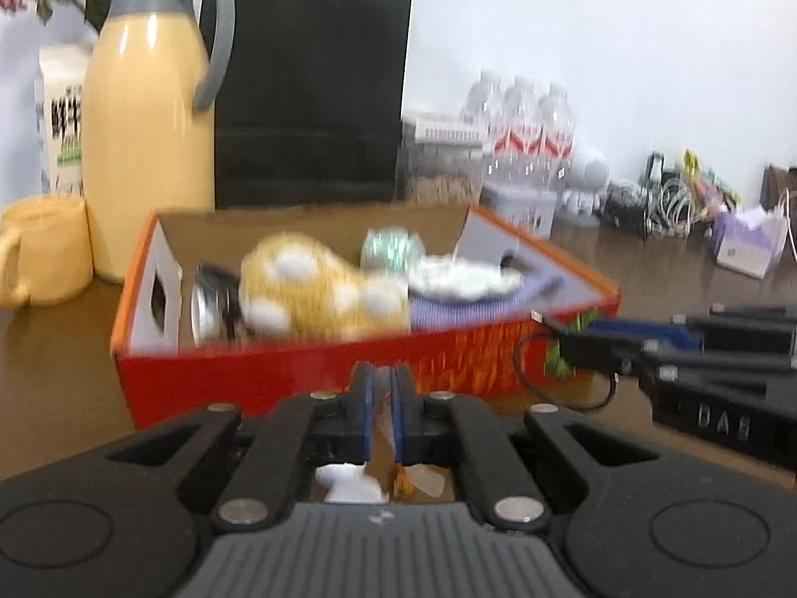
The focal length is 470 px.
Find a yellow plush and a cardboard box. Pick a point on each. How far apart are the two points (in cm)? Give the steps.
Yellow plush: at (296, 290), depth: about 25.2 cm
Cardboard box: at (170, 376), depth: about 20.6 cm
Gap across the image: about 6.8 cm
Depth gap = 25.2 - 20.6 = 4.6 cm
Total distance = sqrt(gap across the image^2 + depth gap^2) = sqrt(6.8^2 + 4.6^2) = 8.2 cm
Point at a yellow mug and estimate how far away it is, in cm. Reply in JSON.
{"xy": [38, 259], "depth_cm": 33.5}
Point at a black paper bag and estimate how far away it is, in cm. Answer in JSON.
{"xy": [307, 109], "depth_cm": 54.1}
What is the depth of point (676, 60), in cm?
75.8
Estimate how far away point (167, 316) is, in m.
0.32
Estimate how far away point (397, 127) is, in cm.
56.7
